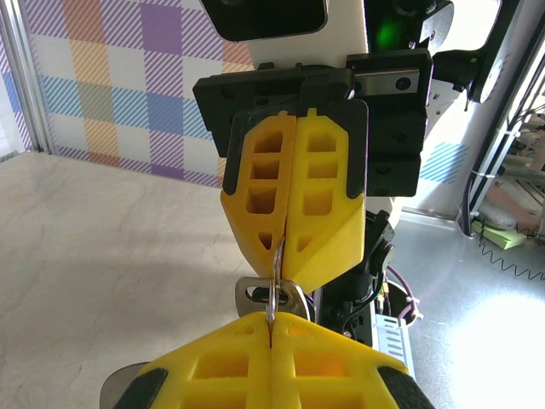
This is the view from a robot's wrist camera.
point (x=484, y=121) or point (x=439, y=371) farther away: point (x=484, y=121)
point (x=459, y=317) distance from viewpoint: 0.487 m
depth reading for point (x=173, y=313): 0.441 m
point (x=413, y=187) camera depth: 0.164 m
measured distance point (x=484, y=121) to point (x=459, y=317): 0.380 m
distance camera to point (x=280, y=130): 0.124 m
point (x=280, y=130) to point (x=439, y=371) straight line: 0.423 m
